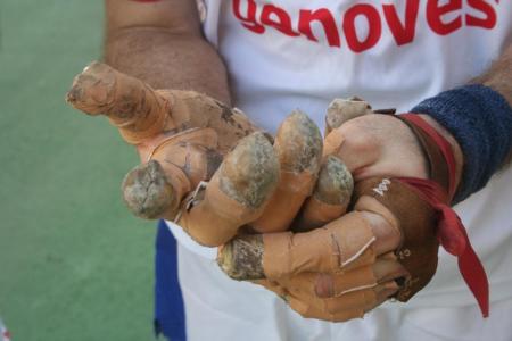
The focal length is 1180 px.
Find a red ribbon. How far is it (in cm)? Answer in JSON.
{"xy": [449, 218], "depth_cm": 83.6}
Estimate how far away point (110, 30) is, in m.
1.16
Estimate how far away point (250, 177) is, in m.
0.78
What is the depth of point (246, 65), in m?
1.09
